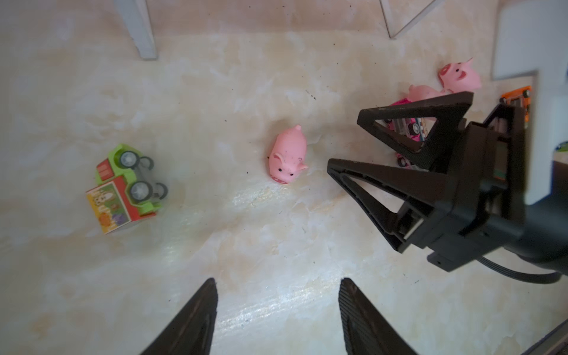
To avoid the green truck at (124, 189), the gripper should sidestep right.
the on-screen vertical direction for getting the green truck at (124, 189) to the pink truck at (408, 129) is up
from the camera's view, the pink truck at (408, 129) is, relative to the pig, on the right.
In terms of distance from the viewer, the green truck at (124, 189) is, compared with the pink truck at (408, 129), closer.
